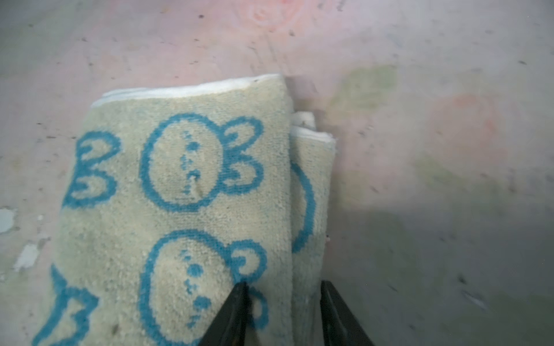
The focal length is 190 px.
Out of the spot at pixel [483, 26] and the folded towel at [186, 210], which one is the farther away? Answer: The spot at pixel [483, 26], by depth.
Out of the spot at pixel [224, 138] and the spot at pixel [198, 327], which one is the farther away? Answer: The spot at pixel [224, 138], by depth.
Out of the bench at [419, 89] and the spot at pixel [239, 246], which one is the farther away? Answer: The bench at [419, 89], by depth.
How far away does the spot at pixel [292, 48] sit from the point where this was shot? Measure in centimetres. Answer: The camera is 13.9 cm from the spot at pixel [292, 48].
Calculate the distance from the bench at [419, 89] to the spot at pixel [198, 327]. Measure in centimetres. Answer: Around 17.3 cm.
what's the real distance the spot at pixel [239, 246] to the folded towel at [186, 210]
Measure in centimetres. Answer: Straight line: 3.2 cm.
